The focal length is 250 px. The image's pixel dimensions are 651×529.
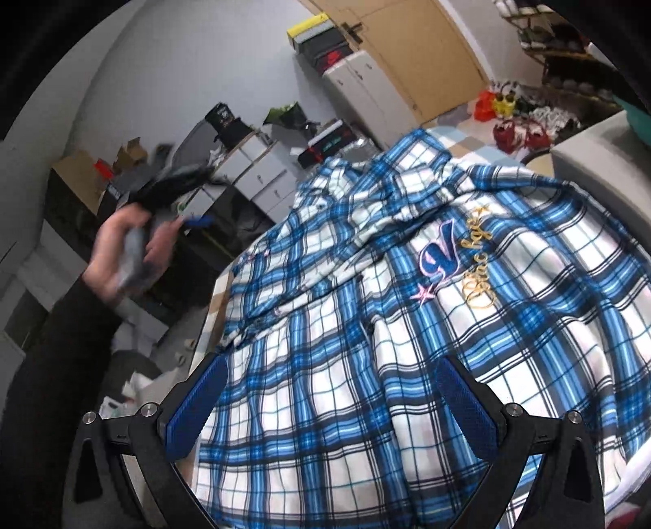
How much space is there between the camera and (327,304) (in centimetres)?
31.2

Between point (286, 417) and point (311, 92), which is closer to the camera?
point (286, 417)

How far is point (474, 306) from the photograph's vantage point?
0.183 meters

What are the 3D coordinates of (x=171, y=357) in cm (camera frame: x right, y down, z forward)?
(-156.4, 69.7, 197.3)

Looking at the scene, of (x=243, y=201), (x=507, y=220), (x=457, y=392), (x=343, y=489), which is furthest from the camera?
(x=243, y=201)

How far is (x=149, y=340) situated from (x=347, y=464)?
3524 millimetres

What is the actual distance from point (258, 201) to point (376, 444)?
1.629 metres

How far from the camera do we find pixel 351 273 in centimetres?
30.8

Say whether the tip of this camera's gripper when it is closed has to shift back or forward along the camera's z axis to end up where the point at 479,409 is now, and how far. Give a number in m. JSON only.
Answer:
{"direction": "back", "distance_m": 0.063}

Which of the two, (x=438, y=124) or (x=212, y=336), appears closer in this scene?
(x=212, y=336)

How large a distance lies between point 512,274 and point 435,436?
14.5 cm

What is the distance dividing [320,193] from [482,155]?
33.9 centimetres

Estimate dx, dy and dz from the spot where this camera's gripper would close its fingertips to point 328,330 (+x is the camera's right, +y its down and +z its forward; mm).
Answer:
(-7, 16, 155)

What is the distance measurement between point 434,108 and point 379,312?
1.987 metres

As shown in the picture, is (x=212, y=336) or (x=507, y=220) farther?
(x=212, y=336)

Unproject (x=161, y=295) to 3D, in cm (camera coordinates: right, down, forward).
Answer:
(-172.3, 10.3, 208.6)

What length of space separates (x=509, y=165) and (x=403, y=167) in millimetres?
164

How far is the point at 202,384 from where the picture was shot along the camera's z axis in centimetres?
8.1

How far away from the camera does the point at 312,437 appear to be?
20.5cm

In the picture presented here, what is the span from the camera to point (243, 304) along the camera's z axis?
17.77 inches

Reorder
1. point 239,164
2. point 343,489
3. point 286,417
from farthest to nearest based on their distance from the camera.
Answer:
point 239,164, point 286,417, point 343,489

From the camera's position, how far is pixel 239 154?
1.318m

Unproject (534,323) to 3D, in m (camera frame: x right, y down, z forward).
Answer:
(0.145, 0.028, 0.137)

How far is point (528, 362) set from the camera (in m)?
0.128

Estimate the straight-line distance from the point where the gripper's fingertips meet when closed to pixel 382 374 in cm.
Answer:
7.8

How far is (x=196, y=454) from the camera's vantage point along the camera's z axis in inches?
10.94

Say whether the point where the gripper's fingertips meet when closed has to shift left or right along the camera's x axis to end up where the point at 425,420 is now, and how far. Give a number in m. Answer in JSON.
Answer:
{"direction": "right", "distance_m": 0.064}
